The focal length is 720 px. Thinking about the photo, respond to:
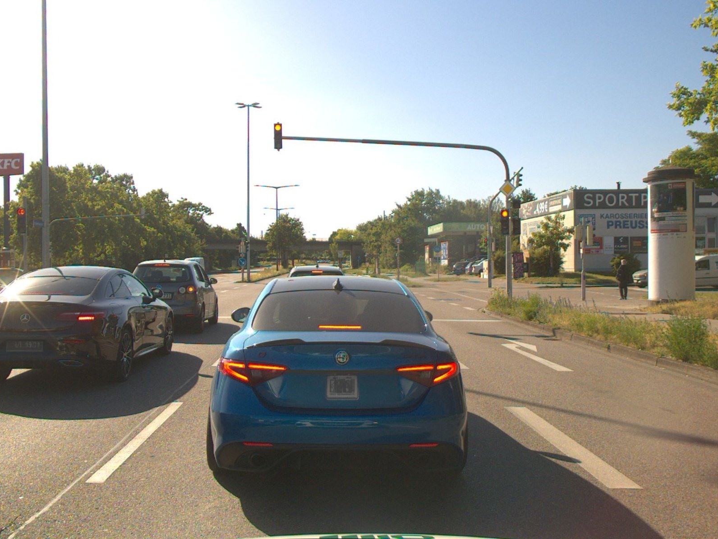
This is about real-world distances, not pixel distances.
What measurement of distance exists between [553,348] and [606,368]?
2.64 metres

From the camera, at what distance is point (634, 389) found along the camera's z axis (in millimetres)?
9568

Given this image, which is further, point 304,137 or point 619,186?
point 619,186

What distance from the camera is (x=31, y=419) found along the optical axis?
7071 mm

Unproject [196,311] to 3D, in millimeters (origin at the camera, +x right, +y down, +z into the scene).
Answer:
(-3535, 858, 15691)

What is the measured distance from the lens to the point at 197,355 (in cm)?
1212

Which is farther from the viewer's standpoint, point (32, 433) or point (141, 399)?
point (141, 399)

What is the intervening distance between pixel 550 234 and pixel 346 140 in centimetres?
3170

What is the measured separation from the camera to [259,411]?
4.49 metres

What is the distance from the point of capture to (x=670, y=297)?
2277 centimetres

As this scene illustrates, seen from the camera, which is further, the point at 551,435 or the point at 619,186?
the point at 619,186

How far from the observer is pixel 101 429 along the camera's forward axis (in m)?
6.62

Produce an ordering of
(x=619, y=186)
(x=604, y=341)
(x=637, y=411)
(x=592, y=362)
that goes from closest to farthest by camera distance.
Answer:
(x=637, y=411) < (x=592, y=362) < (x=604, y=341) < (x=619, y=186)

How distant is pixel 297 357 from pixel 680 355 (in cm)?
899

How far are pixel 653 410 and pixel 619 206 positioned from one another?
51344mm

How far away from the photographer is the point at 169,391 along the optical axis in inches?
342

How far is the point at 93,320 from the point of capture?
858 cm

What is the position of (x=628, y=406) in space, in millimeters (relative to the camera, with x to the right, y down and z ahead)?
(3064, 1487, 8339)

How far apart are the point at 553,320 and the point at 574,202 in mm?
39642

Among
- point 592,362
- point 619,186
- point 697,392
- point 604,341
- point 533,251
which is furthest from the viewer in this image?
point 533,251

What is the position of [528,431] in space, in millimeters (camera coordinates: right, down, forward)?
(1628, 1485, 7027)

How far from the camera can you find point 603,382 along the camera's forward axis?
1007 cm

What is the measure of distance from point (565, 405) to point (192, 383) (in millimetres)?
4553
